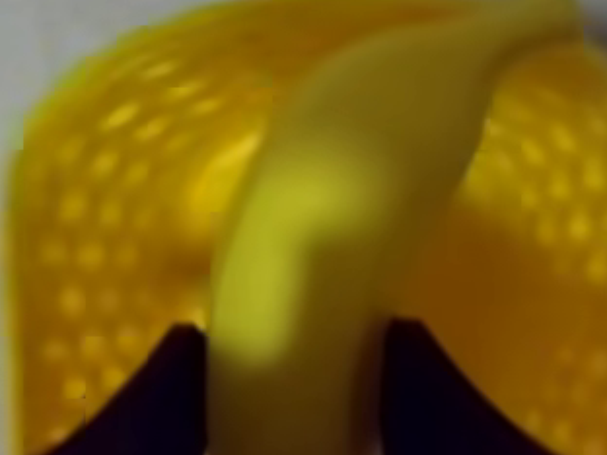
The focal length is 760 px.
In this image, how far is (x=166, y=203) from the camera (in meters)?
0.254

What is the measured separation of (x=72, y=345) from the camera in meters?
0.222

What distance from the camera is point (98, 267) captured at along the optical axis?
233 millimetres

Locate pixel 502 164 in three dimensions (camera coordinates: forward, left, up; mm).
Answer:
(259, -70, 22)

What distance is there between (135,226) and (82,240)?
2.2 cm

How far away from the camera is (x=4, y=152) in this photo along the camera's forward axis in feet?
1.010

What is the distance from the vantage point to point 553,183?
24.3 cm

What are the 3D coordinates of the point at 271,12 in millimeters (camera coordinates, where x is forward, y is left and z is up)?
(203, 9, 59)

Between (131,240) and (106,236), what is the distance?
10 mm

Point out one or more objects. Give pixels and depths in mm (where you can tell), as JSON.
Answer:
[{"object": "yellow banana", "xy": [351, 210]}, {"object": "yellow basket", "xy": [100, 228], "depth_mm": 231}]

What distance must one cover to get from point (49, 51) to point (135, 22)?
40 mm

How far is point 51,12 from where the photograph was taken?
1.009 feet

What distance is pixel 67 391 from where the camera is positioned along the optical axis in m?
0.218

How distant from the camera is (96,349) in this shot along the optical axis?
0.758ft
